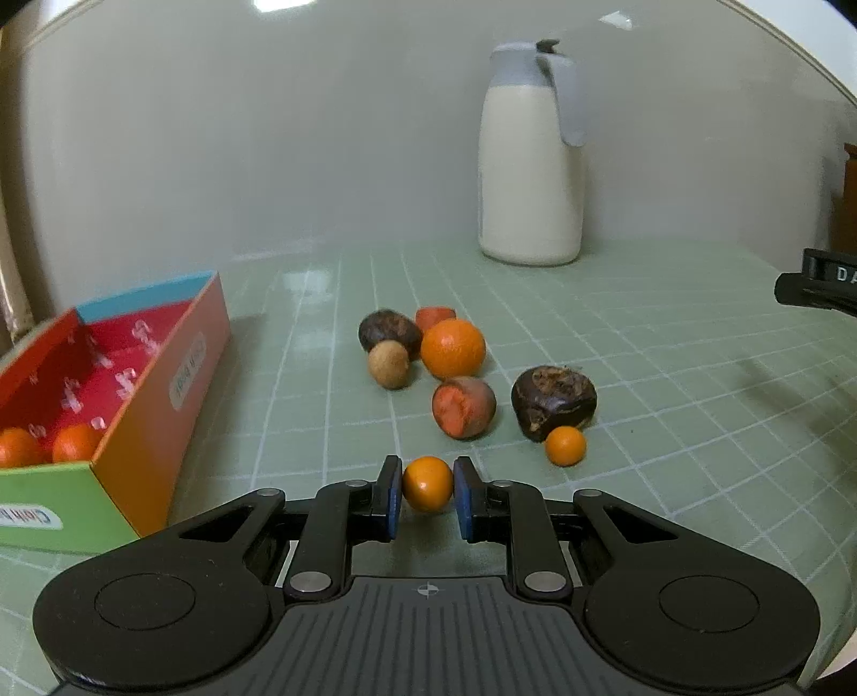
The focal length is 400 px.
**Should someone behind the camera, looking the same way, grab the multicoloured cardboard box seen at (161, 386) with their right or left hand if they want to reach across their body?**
right

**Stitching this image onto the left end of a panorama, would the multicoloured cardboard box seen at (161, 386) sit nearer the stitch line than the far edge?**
no

